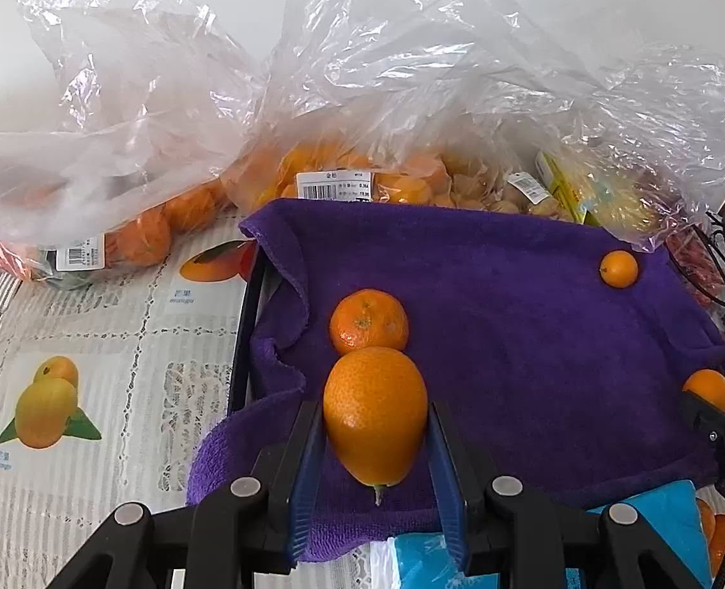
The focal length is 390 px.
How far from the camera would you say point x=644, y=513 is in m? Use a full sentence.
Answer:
Judging by eye, point x=644, y=513 is 0.114 m from the camera.
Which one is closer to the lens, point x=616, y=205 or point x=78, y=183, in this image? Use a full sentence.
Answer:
Depth-wise, of point x=616, y=205 and point x=78, y=183, the nearer is point x=78, y=183.
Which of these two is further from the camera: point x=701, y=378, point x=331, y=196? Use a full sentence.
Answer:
Between point x=331, y=196 and point x=701, y=378, the one that lies farther from the camera is point x=331, y=196.
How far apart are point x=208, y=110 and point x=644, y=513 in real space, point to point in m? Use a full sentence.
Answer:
As the crow flies, point x=208, y=110 to point x=644, y=513 is 0.261 m.
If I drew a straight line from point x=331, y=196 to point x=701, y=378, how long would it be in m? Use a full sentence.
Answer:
Going straight from point x=331, y=196 to point x=701, y=378 covers 0.270 m.
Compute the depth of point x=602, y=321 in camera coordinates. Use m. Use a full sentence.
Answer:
Point x=602, y=321 sits 0.260 m from the camera.
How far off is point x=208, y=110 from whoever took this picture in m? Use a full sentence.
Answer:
The distance from the camera to point x=208, y=110 is 0.155 m.
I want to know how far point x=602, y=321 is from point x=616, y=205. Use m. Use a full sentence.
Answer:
From point x=602, y=321 to point x=616, y=205 it is 0.089 m.
